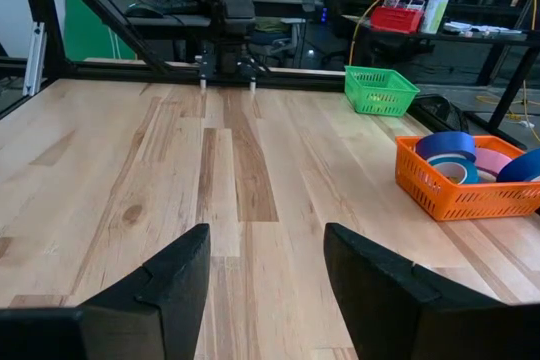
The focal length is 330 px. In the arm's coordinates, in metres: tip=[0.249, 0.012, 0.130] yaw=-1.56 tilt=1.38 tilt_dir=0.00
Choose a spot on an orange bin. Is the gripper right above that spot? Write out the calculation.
Orange bin: pixel (453, 201)
Going straight down, the gripper lands: below the image
Gap right in the image ≈ 0.215 m
Gap up in the image ≈ 0.192 m
Image right, in the arm's axes = (cos(yaw), sin(yaw)) = (cos(-1.56), sin(-1.56)) = (0.011, -1.000)
Image up, in the arm's axes = (-sin(yaw), cos(yaw)) = (1.000, 0.011)
Move = gap right × image right + gap up × image up = 0.215 × (0.011, -1.000) + 0.192 × (1.000, 0.011) = (0.194, -0.213) m
Goal = tip + move = (0.249, 0.012) + (0.194, -0.213) = (0.443, -0.201) m
Distance to move = √(0.194² + (-0.213)²) = 0.288 m
Lined up (within 0.02 m)? 0.288 ≥ 0.02, so no
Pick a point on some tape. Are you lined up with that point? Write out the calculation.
Tape: pixel (531, 168)
Going straight down, the gripper lands: below the image
Gap right in the image ≈ 0.292 m
Gap up in the image ≈ 0.206 m
Image right, in the arm's axes = (cos(yaw), sin(yaw)) = (cos(-1.56), sin(-1.56)) = (0.011, -1.000)
Image up, in the arm's axes = (-sin(yaw), cos(yaw)) = (1.000, 0.011)
Move = gap right × image right + gap up × image up = 0.292 × (0.011, -1.000) + 0.206 × (1.000, 0.011) = (0.209, -0.290) m
Goal = tip + move = (0.249, 0.012) + (0.209, -0.290) = (0.458, -0.278) m
Distance to move = √(0.209² + (-0.290)²) = 0.357 m
Lined up (within 0.02 m)? 0.357 ≥ 0.02, so no
